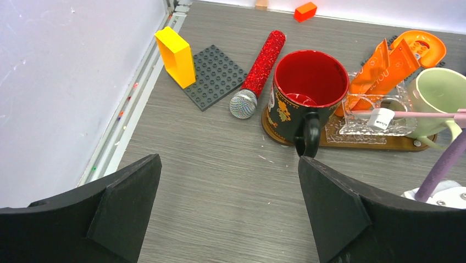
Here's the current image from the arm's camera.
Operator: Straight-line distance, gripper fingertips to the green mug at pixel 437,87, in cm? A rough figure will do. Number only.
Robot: 42
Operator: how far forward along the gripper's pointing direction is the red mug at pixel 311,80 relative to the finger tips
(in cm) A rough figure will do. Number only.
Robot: 24
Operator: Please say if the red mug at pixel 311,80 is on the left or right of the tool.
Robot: right
